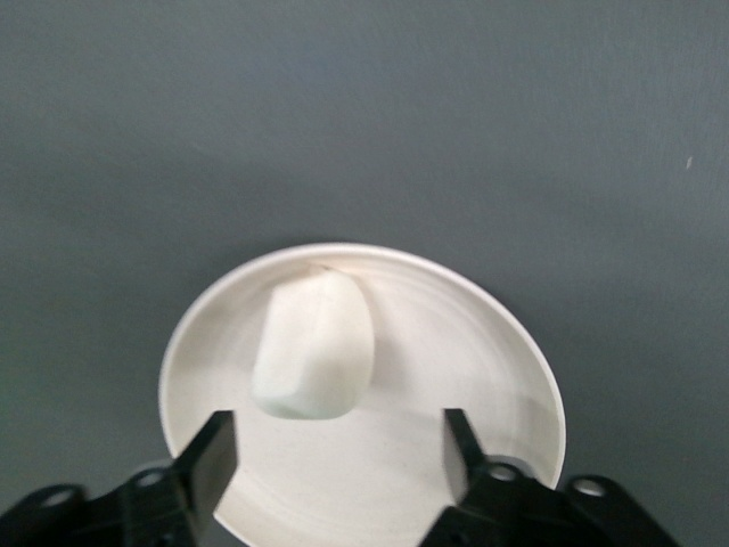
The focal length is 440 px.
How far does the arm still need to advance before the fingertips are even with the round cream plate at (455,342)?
Roughly 5.3 centimeters.

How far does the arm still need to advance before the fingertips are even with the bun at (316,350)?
Roughly 2.2 centimeters.

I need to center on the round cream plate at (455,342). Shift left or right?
Right.

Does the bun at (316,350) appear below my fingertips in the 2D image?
No.

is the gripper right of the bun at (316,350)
yes

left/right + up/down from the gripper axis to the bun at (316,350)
1.1 centimeters to the left; 3.1 centimeters up.

